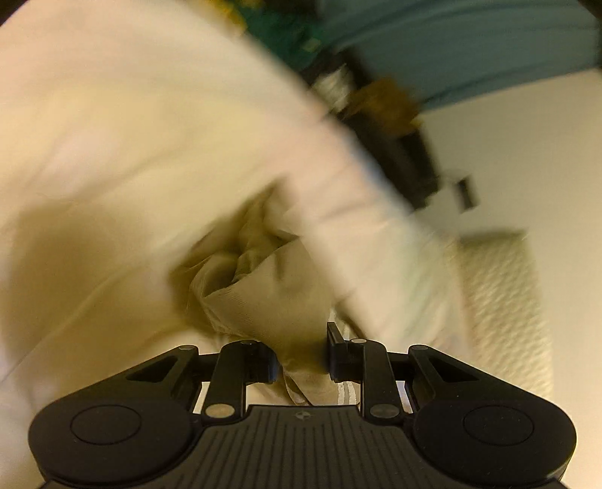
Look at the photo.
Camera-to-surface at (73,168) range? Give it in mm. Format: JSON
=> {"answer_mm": 116}
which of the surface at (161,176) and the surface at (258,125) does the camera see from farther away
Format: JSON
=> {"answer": "surface at (258,125)"}
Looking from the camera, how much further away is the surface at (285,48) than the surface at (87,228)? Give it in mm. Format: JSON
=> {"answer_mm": 536}
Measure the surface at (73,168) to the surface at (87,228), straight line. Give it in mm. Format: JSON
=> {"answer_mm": 38}
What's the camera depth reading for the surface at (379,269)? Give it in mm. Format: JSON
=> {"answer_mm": 429}
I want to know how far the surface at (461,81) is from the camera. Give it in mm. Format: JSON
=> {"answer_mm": 1189}
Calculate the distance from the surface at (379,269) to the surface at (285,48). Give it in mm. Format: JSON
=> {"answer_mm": 714}
